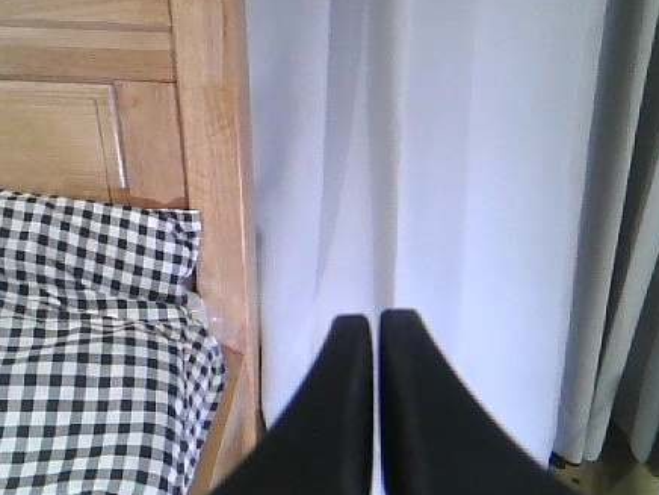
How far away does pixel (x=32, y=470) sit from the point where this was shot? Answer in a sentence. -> From the look of it, pixel (x=32, y=470) is 62.8 cm from the camera.
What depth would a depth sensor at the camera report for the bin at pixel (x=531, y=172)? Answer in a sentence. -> I don't see any bin in this image.
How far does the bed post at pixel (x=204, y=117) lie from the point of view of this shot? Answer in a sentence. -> The range from the camera to the bed post at pixel (x=204, y=117) is 76.9 cm.
